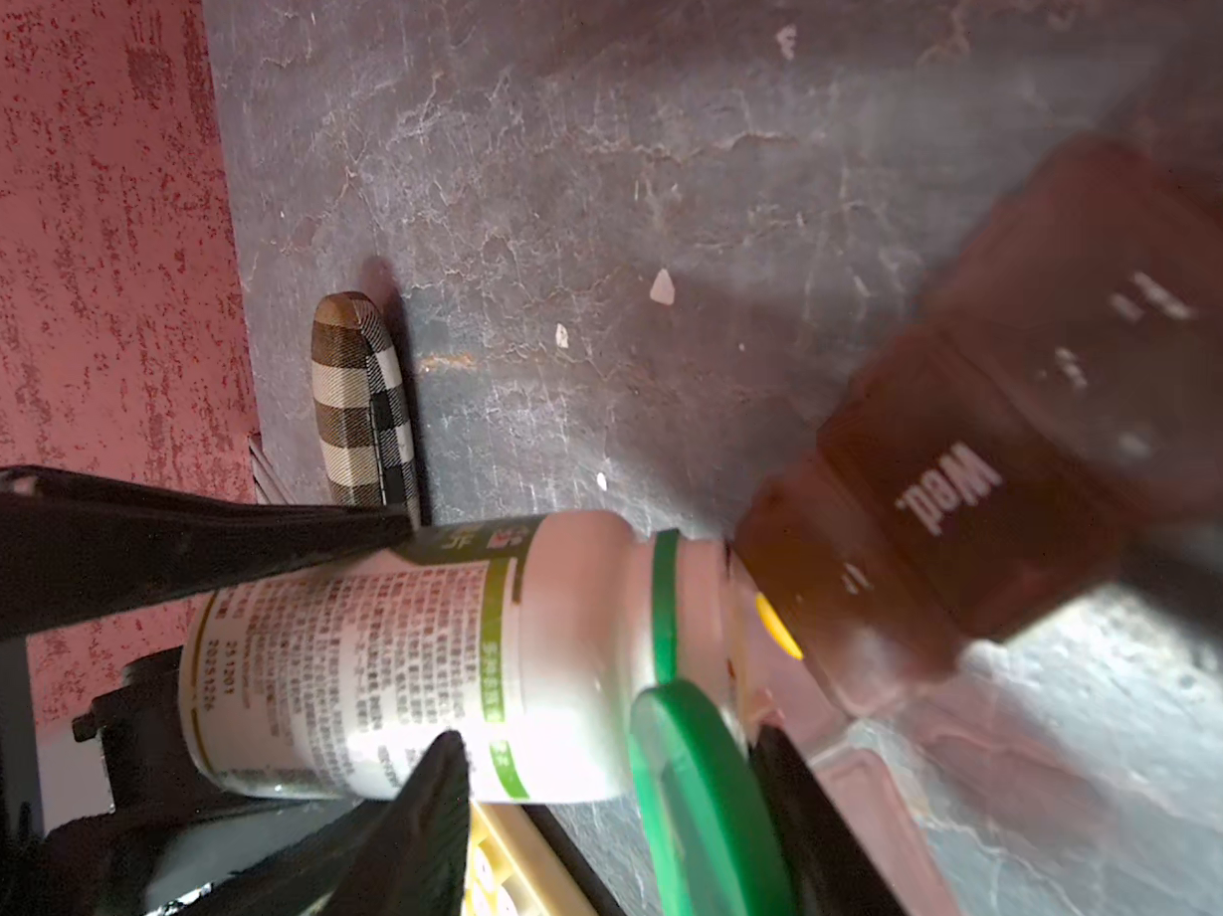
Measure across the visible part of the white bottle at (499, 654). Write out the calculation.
Physical span ≈ 10.2 cm
Edge pixels: (185, 648), (738, 660)
Apparent span = √((738 − 185)² + (660 − 648)²) = 553 px
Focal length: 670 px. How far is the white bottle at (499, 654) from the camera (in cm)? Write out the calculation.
Depth = focal length × physical span / apparent span = 670 × 10.2 / 553 = 12.4 cm
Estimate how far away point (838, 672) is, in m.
0.119
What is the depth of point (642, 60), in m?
0.162
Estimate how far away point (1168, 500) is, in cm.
8.1
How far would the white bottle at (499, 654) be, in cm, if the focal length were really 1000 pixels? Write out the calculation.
Depth = focal length × physical span / apparent span = 1000 × 10.2 / 553 = 18.4 cm
